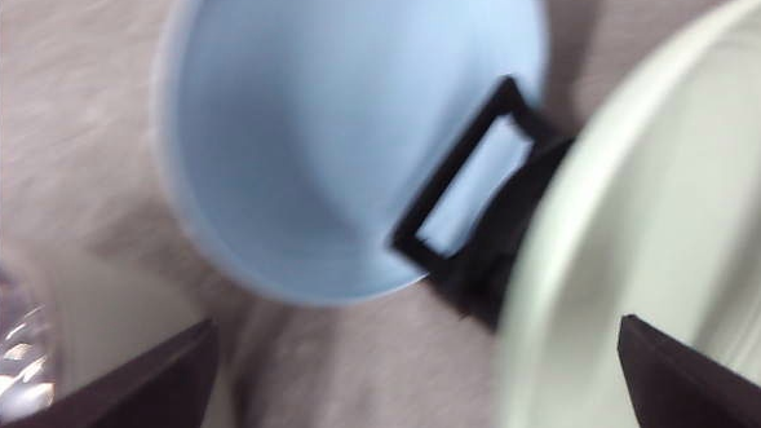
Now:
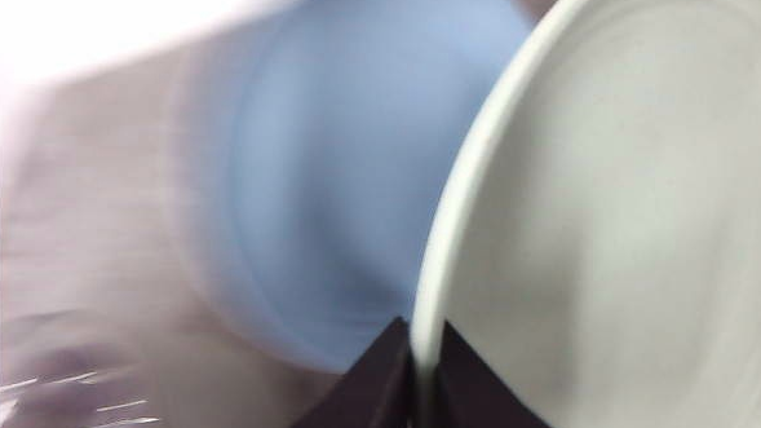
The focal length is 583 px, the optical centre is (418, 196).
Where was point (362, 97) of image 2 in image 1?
[336, 20]
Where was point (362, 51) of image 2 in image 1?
out of view
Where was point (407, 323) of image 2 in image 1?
on the gripper
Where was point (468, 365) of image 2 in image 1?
on the gripper
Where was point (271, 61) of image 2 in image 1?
out of view
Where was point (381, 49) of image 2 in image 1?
out of view
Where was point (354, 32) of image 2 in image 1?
out of view
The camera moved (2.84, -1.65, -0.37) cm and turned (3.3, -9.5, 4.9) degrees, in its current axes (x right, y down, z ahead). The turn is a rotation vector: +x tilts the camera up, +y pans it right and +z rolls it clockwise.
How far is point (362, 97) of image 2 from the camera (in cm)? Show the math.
Match in image 1: (336, 20)
Lens distortion: small
Without the rotation = (336, 20) rotated by (-3.3, 9.5, -4.9) degrees = (421, 61)
Disparity in x = 421 − 362 = 59 px
Pixels from centre = 421 − 418 = 3 px
Depth = (focal length × move right − pixels from centre × move ahead) ÷ disparity = (583 × 2.84 − 3 × (-0.37)) ÷ 59 = (1655.72 − (-1.11)) ÷ 59 = 1656.83 ÷ 59 = 28.1 cm
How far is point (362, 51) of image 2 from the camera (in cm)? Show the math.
Match in image 1: out of view, so can't triangulate
Depth by eye ≈ 27.5 cm
